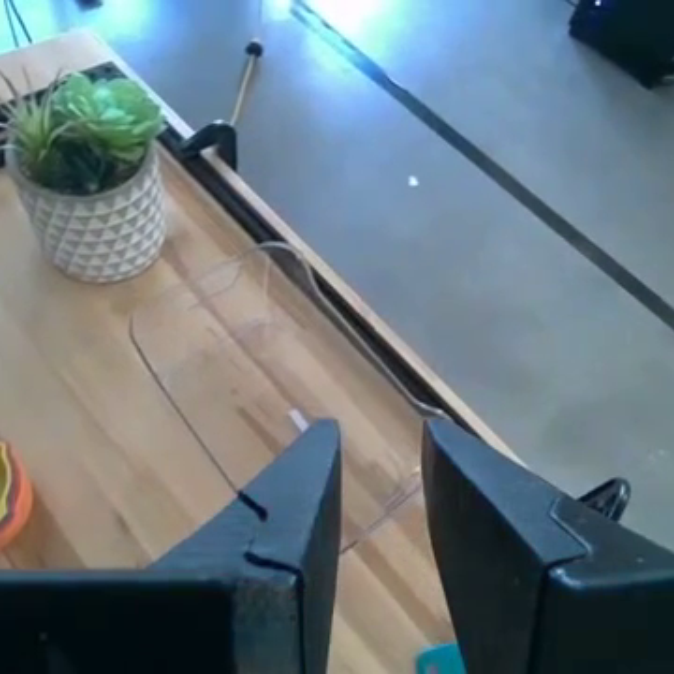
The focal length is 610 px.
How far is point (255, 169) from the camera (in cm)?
195.7
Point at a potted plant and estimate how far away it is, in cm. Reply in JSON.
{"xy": [83, 130], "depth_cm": 51.0}
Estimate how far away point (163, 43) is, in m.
2.241
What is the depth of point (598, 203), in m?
2.082
